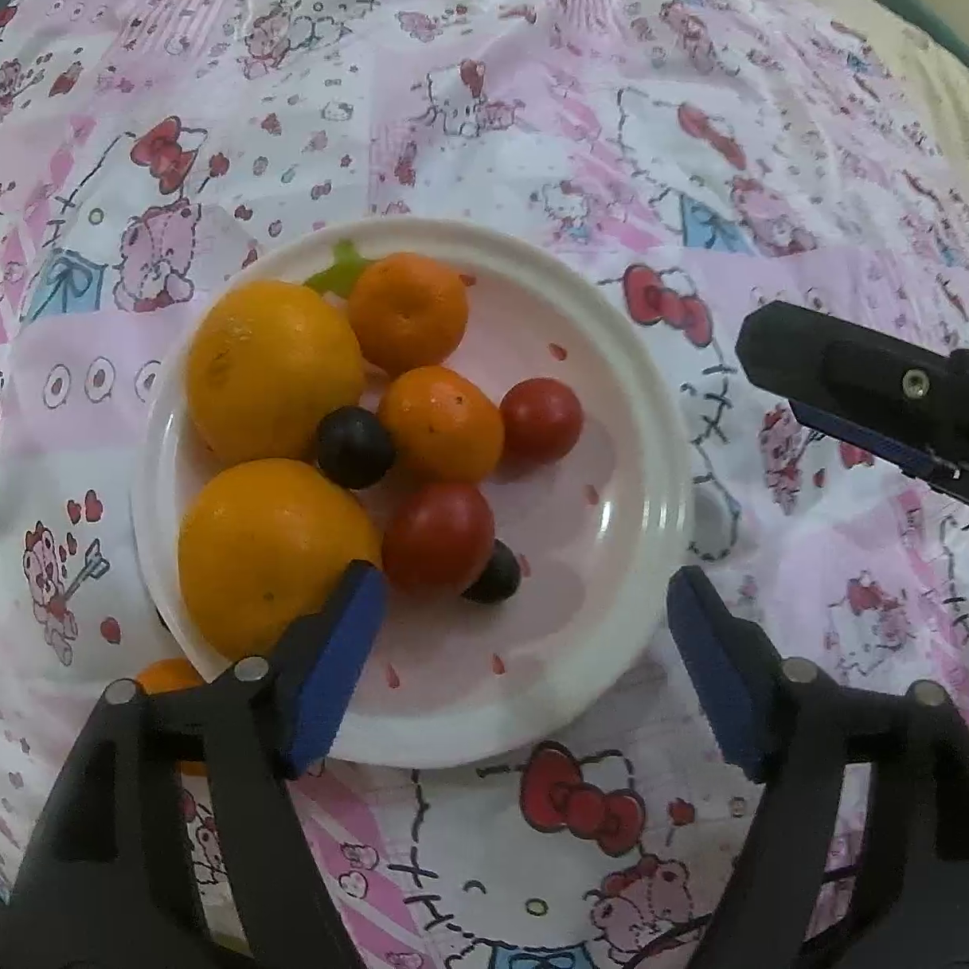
Operator: left or right: which way does the tangerine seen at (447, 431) go to reach the big orange seen at (271, 536)?
A. left B. right
Robot: A
Operator: Moving the big orange seen at (271, 536) so it sits at the pink Hello Kitty cloth seen at (177, 104): farther from the camera, or closer to the camera?
A. farther B. closer
Robot: A
Operator: So if the tangerine seen at (447, 431) were to go to where the pink Hello Kitty cloth seen at (177, 104) is, what's that move in the camera's left/right, up/down and forward/back?
A. 0.177 m right / 0.192 m up / 0.031 m forward B. 0.177 m left / 0.192 m up / 0.031 m forward C. 0.177 m right / 0.192 m down / 0.031 m forward D. 0.177 m left / 0.192 m down / 0.031 m forward
Robot: B
Operator: Is the tangerine too wide for the jaws at an opening of 0.053 m?
A. No B. Yes
Robot: A
Operator: Should the big orange seen at (271, 536) go down or up in the frame in order to reach the pink Hello Kitty cloth seen at (177, 104)?
A. down B. up
Robot: B
